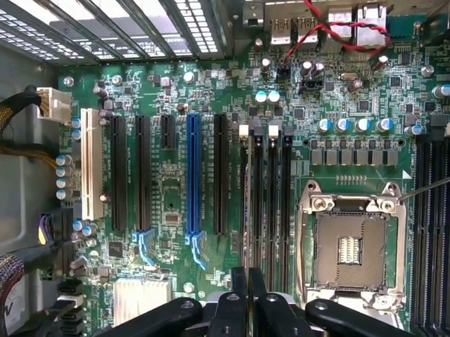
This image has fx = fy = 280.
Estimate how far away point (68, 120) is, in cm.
22.4
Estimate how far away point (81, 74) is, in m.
0.225
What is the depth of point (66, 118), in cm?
22.1
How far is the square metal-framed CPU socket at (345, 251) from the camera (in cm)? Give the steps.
Physical span ≈ 7.7 cm
Endpoints: (297, 251), (404, 253)
Apparent span = √((404 - 297)² + (253 - 251)²) = 107 px
Depth = focal length · physical span / apparent span = 280 · 7.7 / 107 = 20.1 cm
